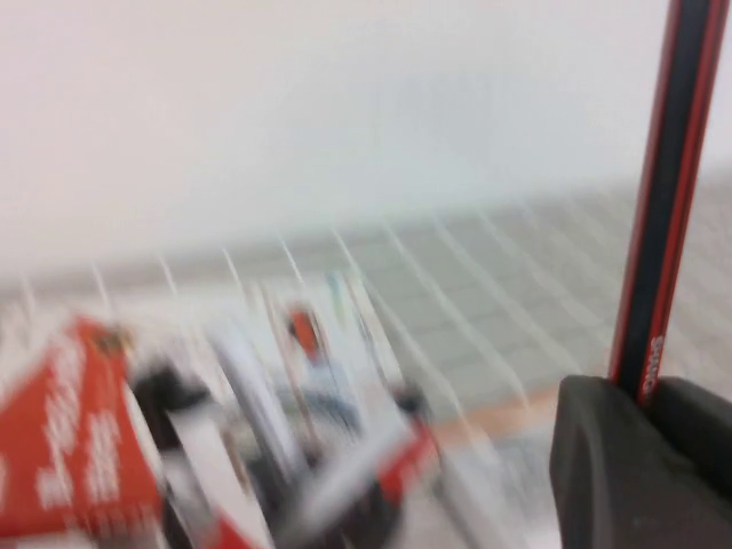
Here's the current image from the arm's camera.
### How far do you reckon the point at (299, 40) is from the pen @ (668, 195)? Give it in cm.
42.7cm

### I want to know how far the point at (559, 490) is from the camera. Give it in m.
0.113m

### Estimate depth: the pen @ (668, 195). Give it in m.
0.096m

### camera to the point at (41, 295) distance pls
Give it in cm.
51.5cm

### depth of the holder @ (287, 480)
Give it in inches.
11.2in

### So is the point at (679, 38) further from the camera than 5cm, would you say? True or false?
true

